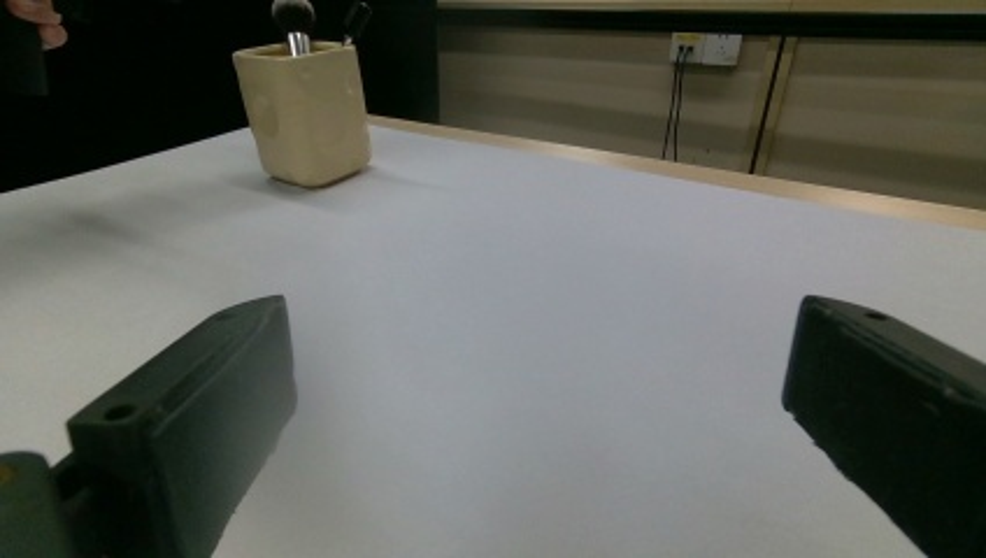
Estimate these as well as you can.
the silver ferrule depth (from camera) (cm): 42.0
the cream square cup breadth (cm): 9.6
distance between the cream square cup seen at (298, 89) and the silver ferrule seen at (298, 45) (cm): 5.4
